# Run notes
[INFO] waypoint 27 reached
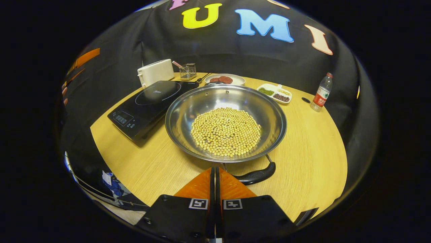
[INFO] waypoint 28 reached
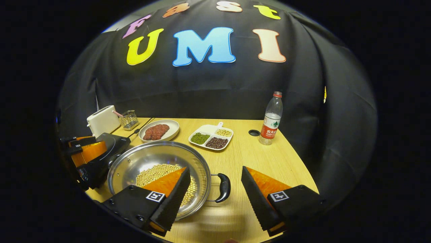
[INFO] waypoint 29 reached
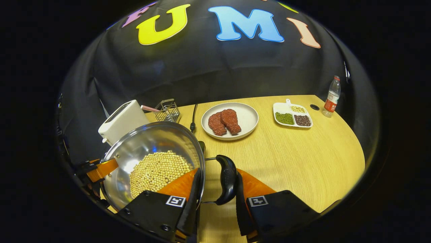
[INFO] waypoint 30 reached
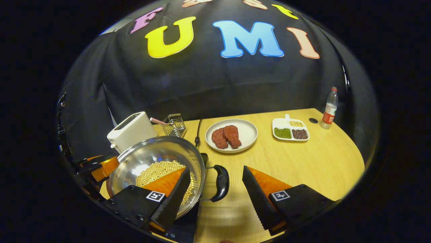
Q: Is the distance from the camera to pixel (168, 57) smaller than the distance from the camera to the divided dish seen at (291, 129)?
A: No.
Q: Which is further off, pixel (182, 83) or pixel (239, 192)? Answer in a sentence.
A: In this photo, of pixel (182, 83) and pixel (239, 192), the more distant one is pixel (182, 83).
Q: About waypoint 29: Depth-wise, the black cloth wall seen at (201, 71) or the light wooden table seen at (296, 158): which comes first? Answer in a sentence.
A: Of the black cloth wall seen at (201, 71) and the light wooden table seen at (296, 158), the one in front from the camera's view is the light wooden table.
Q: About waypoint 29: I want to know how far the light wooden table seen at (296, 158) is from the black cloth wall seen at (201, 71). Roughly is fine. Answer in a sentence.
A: From the light wooden table seen at (296, 158) to the black cloth wall seen at (201, 71) it is 0.56 metres.
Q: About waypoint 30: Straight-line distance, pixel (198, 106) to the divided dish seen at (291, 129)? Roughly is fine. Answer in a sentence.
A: The real-world distance between pixel (198, 106) and the divided dish seen at (291, 129) is approximately 0.50 metres.
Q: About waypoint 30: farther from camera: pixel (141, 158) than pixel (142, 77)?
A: No.
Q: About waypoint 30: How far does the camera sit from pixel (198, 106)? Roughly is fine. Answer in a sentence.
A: The scene depth at pixel (198, 106) is 0.61 metres.
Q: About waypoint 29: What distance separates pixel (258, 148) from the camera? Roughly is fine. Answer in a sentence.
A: Along the camera's viewing axis, pixel (258, 148) is 0.30 metres out.
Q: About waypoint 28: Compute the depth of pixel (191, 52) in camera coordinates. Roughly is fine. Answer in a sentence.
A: Along the camera's viewing axis, pixel (191, 52) is 0.48 metres out.
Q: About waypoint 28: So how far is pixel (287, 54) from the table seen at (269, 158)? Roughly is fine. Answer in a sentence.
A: Measured in 3D, the distance from pixel (287, 54) to the table seen at (269, 158) is 0.68 metres.
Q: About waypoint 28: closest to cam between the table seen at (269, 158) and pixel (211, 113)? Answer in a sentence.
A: Between the table seen at (269, 158) and pixel (211, 113), the one more in the foreground is the table seen at (269, 158).
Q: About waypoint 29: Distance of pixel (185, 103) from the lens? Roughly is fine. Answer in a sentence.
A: From the lens, pixel (185, 103) is about 0.61 metres away.
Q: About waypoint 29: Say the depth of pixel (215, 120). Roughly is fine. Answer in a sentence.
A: The camera sees pixel (215, 120) at a depth of 0.40 metres.
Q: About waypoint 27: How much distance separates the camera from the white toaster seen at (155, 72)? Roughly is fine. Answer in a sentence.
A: The white toaster seen at (155, 72) lies at roughly 0.47 metres from the camera.
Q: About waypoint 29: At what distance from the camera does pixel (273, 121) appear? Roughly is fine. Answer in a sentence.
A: The estimated depth of pixel (273, 121) from the camera is 0.38 metres.
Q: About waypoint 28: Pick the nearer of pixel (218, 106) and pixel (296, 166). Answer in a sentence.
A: Comparing pixel (218, 106) and pixel (296, 166), the smaller distance from the camera belongs to pixel (296, 166).
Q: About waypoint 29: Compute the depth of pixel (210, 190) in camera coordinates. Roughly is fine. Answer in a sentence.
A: The range from the camera to pixel (210, 190) is 0.22 metres.
